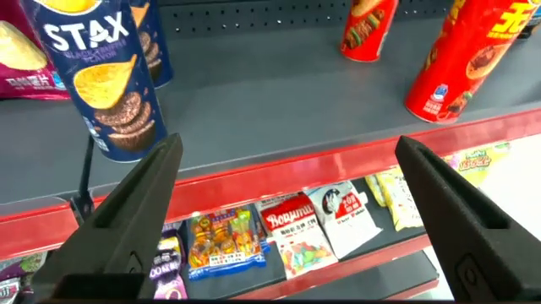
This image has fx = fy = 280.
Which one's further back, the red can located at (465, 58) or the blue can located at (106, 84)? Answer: The red can.
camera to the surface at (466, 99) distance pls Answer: 31 centimeters.
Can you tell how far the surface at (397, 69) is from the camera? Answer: 41 centimeters.
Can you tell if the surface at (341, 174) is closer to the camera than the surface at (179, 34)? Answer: Yes.
